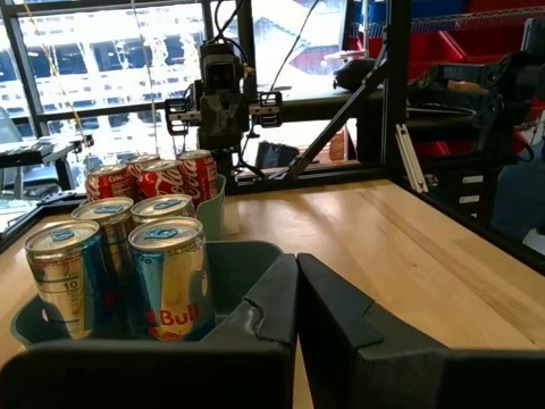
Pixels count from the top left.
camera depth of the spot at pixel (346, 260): 49.6cm
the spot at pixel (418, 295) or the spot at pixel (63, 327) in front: The spot at pixel (63, 327)
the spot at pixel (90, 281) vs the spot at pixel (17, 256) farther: The spot at pixel (17, 256)
